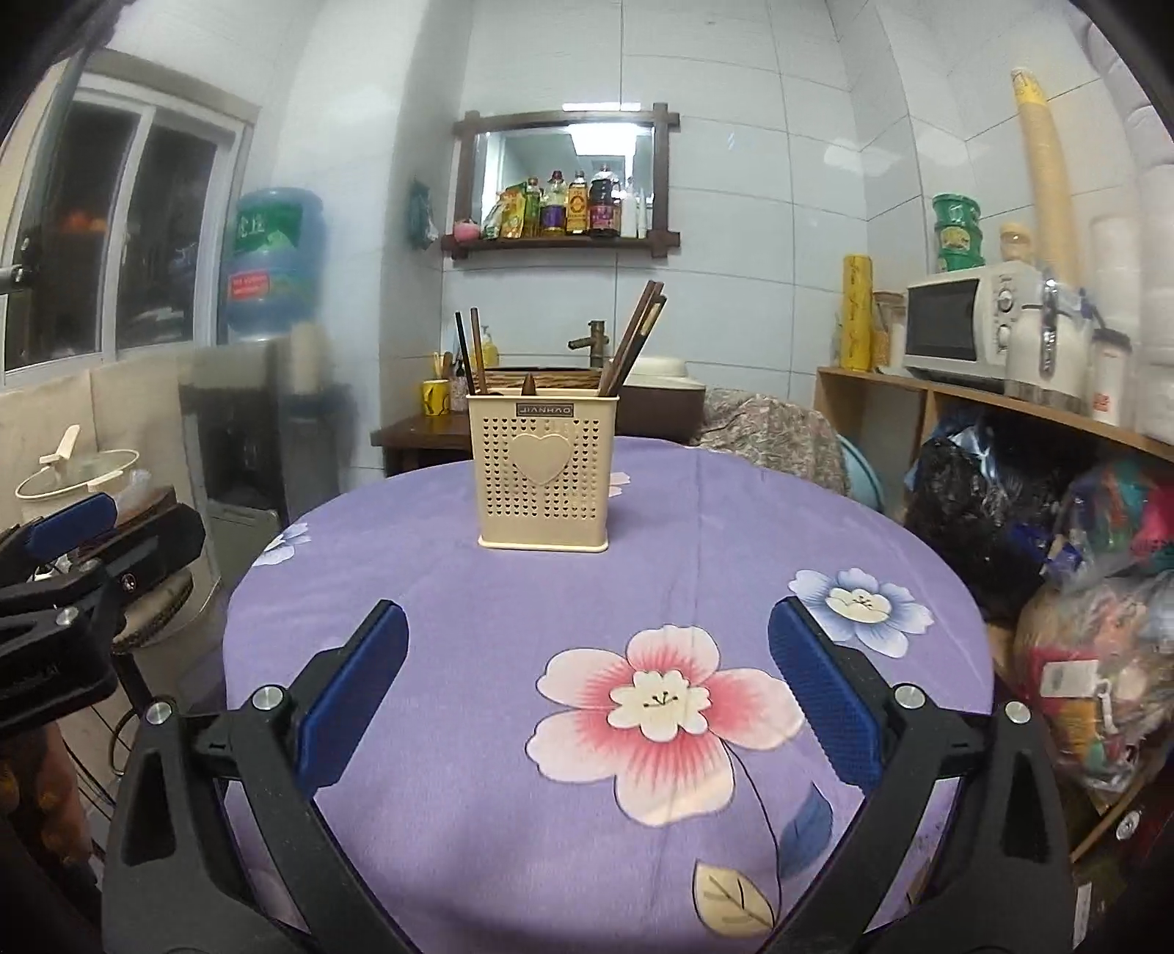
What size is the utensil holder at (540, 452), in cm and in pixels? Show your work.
Real size ≈ 16.1 cm
Edge pixels: (537, 549), (543, 389)
Size in the image = √((543 − 537)² + (549 − 389)²) = 160 px
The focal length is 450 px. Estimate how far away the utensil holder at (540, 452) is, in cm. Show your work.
Distance = focal length × real size ÷ size in the image = 450 × 16.1 ÷ 160 = 45.3 cm
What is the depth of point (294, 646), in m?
0.26
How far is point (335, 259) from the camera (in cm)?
101.4
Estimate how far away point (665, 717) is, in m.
0.24
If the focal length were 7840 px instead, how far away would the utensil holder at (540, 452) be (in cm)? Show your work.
Distance = focal length × real size ÷ size in the image = 7840 × 16.1 ÷ 160 = 788.9 cm
